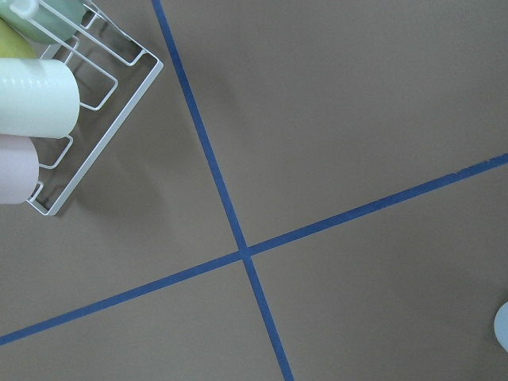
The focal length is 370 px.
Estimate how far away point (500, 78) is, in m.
0.375
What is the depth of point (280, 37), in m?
0.413
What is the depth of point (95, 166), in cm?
43.7
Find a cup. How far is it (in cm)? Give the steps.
Pixel: (40, 93)
Endpoints: (40, 59), (40, 136)
Span in pixels = 136 - 59 = 77 px
Real span ≈ 6.9 cm
Depth = focal length × real span / span in pixels = 370 × 6.9 / 77 = 33.2 cm
